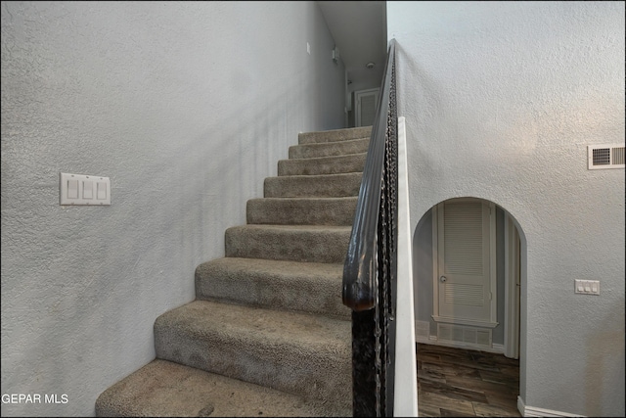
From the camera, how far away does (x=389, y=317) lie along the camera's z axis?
3.15ft

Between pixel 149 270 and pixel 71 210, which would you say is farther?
pixel 149 270

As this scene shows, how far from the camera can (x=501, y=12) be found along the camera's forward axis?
88.5 inches

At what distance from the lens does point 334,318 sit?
1103mm

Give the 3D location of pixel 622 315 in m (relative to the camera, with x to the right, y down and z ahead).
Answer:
(2.45, 0.84, 2.11)

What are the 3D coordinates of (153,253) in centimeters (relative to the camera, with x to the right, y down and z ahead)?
(-67, 18, 111)

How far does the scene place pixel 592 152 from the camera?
79.3 inches

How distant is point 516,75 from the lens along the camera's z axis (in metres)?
2.24

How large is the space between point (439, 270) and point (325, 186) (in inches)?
121

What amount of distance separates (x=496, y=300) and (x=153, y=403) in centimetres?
440

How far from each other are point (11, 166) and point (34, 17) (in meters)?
0.43

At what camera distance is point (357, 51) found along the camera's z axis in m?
4.54

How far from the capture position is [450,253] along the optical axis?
4.02 m

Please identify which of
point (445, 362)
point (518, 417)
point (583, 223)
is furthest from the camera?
point (445, 362)

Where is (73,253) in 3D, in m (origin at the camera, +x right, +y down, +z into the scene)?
(-0.75, 0.14, 0.83)

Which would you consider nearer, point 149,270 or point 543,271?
point 149,270

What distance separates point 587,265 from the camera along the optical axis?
2.10m

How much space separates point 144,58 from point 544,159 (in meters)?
2.82

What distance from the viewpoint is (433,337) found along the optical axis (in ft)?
13.5

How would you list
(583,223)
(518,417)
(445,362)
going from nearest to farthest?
1. (583,223)
2. (518,417)
3. (445,362)

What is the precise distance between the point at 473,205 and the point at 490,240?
54 centimetres

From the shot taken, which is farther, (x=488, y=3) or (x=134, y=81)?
(x=488, y=3)

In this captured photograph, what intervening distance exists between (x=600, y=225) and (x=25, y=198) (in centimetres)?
324
